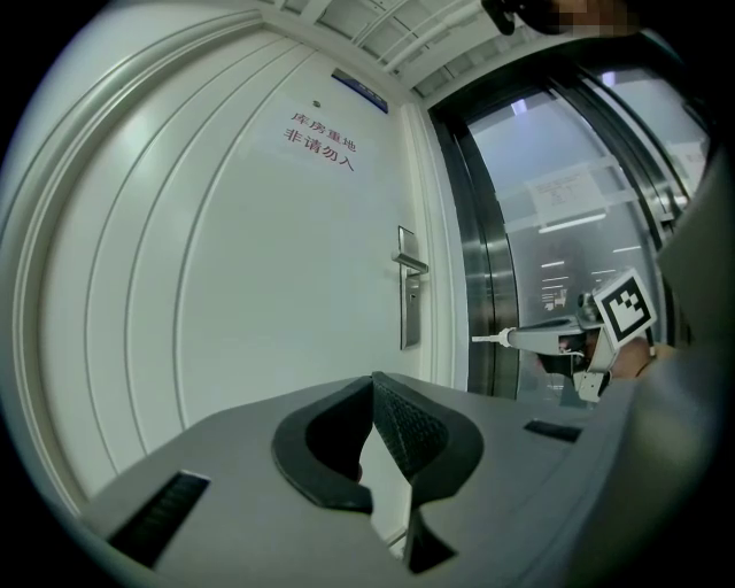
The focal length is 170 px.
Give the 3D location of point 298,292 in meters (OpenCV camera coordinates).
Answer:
(-0.123, 0.001, 0.279)

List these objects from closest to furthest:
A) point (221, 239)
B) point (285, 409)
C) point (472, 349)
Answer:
point (285, 409) < point (221, 239) < point (472, 349)

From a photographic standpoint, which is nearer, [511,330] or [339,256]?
[511,330]

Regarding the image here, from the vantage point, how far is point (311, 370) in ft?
0.898

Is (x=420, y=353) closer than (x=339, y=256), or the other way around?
(x=339, y=256)

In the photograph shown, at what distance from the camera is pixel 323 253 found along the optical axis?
1.049 ft

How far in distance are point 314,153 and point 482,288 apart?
0.810 meters

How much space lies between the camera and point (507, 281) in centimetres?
66.8

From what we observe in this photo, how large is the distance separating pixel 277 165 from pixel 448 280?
21.42 inches

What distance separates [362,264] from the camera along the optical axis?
37.8 cm

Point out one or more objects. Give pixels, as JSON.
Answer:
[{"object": "key", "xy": [489, 338]}]

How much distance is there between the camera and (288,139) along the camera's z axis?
0.942ft

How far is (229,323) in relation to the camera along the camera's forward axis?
205 millimetres

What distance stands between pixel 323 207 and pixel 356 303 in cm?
21.3

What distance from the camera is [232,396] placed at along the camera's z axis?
18.8 cm

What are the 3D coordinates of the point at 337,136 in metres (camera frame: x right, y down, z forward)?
(-0.093, -0.428, 0.376)

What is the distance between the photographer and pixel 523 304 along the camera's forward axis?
2.007 feet

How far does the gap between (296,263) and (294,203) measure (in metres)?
0.118
